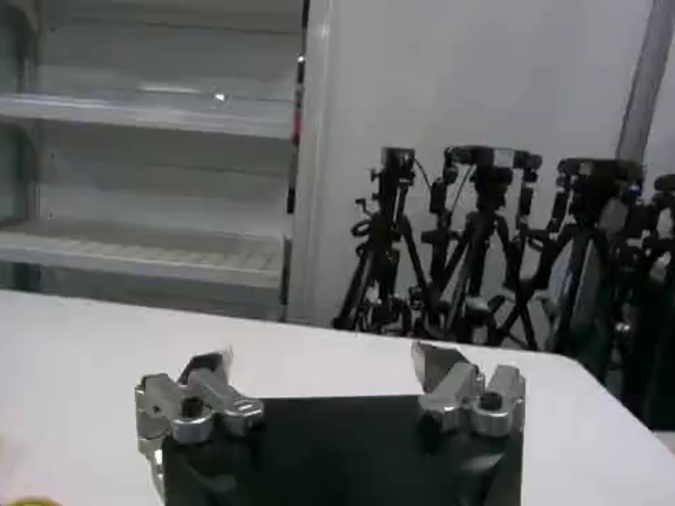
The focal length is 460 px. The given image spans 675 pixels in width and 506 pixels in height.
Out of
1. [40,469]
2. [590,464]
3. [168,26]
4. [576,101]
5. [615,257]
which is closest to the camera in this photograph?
[40,469]

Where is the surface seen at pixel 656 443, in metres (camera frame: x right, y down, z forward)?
(0.317, 0.189, 0.461)

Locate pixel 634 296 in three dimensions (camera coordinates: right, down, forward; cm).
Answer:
(78.2, 11.5, 122.9)

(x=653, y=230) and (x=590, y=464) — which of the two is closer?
(x=590, y=464)

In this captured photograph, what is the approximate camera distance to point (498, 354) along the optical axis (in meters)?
0.635

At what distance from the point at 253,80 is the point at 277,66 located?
8.4 cm

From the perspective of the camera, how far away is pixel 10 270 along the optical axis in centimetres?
144.2

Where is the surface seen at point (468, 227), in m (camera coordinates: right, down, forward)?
(0.353, -0.069, 1.260)

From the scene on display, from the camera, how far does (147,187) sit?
145.0 cm

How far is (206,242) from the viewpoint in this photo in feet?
4.444

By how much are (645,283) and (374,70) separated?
1.015 m

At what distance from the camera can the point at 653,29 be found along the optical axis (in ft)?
4.854

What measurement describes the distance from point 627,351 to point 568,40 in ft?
3.280

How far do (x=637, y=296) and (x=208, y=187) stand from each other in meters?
1.269

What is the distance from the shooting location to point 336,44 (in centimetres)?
149.3

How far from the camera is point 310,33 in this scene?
4.423ft

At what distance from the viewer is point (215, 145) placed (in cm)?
142.1

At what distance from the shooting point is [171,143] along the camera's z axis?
1.422 metres

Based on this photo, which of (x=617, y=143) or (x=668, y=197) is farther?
(x=617, y=143)

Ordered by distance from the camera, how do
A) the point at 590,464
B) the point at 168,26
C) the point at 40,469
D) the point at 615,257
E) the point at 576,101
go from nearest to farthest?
1. the point at 40,469
2. the point at 590,464
3. the point at 615,257
4. the point at 168,26
5. the point at 576,101

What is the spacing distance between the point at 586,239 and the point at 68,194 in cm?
157.0

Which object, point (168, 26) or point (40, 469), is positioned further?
point (168, 26)

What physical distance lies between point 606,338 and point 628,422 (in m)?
0.759
